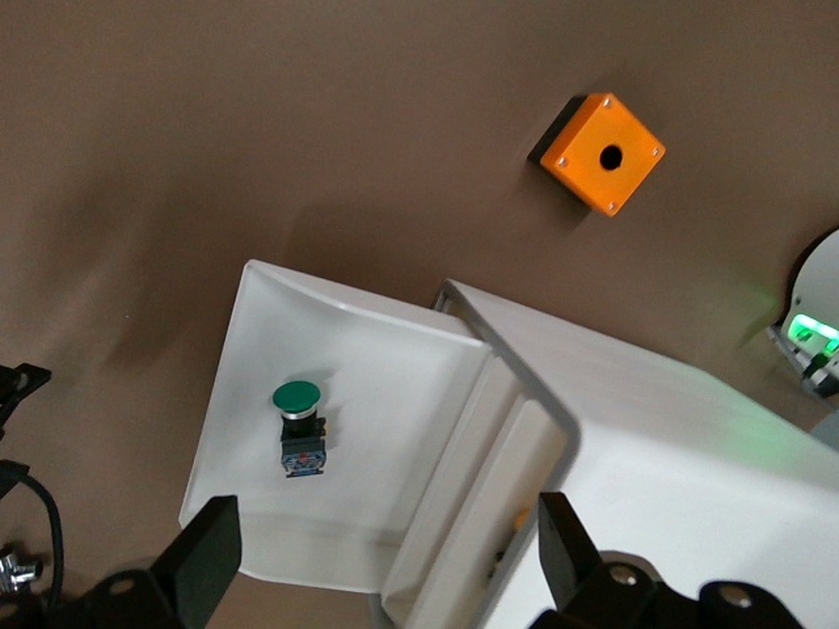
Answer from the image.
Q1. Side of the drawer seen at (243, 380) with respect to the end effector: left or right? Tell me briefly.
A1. Should be left.

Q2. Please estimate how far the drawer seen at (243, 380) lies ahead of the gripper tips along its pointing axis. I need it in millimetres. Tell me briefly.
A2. Roughly 259 mm.

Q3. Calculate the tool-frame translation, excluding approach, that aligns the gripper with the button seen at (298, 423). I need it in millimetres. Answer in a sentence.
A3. To line the gripper up with the button seen at (298, 423) in its own frame, it should move 90 mm to the left and 59 mm down.

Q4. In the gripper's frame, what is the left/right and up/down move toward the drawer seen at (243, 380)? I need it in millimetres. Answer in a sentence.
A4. You'd move 136 mm to the left and 24 mm down.

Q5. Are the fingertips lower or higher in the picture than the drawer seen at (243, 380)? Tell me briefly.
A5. In the picture, the fingertips appear lower than the drawer seen at (243, 380).

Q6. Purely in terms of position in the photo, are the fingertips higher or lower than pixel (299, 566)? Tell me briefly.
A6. The fingertips are higher in the photo.

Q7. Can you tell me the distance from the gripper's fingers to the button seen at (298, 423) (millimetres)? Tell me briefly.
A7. Roughly 276 mm.

